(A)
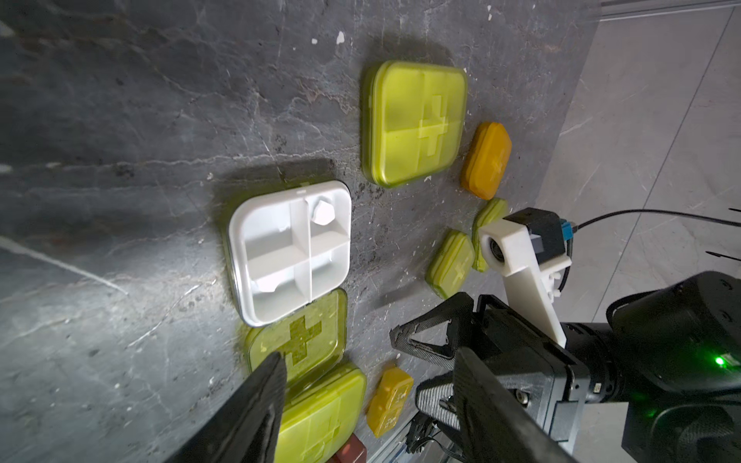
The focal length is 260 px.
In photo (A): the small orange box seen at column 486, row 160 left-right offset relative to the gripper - Right by 12 cm
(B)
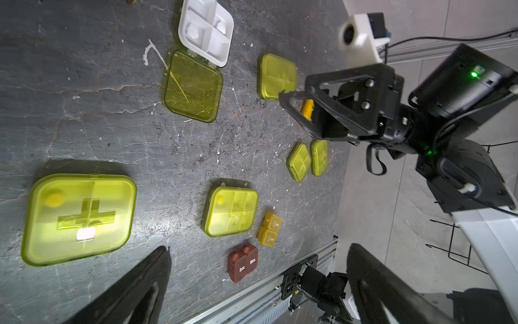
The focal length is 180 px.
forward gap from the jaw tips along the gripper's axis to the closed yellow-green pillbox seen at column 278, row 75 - 28 cm
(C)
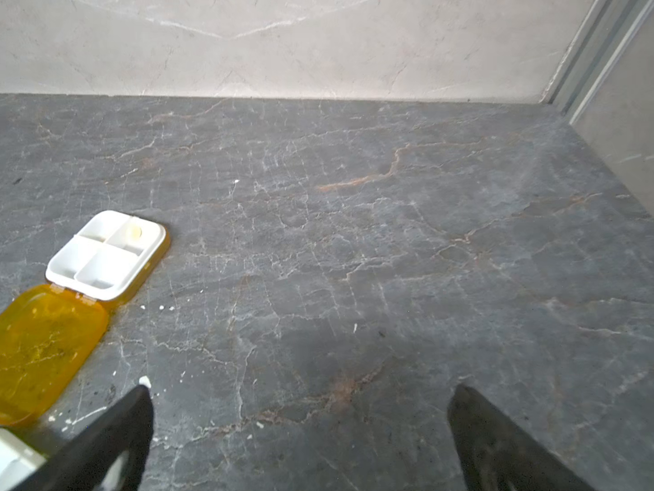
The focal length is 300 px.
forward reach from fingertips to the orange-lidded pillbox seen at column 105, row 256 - 13 cm
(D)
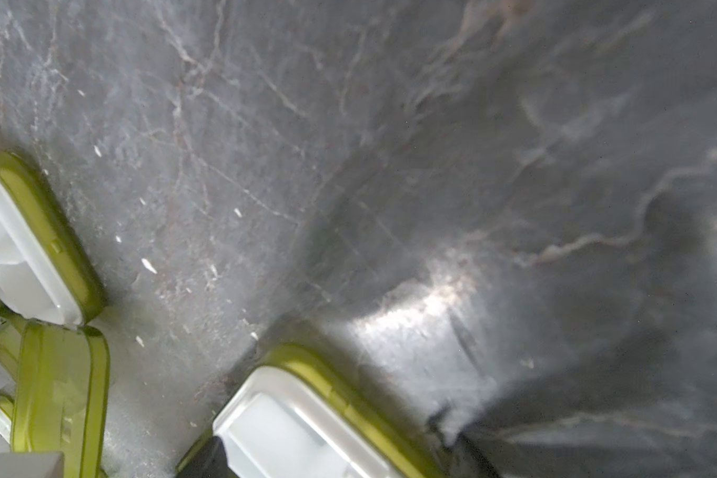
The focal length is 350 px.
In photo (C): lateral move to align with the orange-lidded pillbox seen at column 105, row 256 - Left by 15 cm
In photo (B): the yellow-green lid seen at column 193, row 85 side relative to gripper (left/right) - Left
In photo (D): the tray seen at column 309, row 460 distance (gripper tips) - 2 cm
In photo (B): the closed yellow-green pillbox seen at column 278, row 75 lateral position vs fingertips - Right by 3 cm
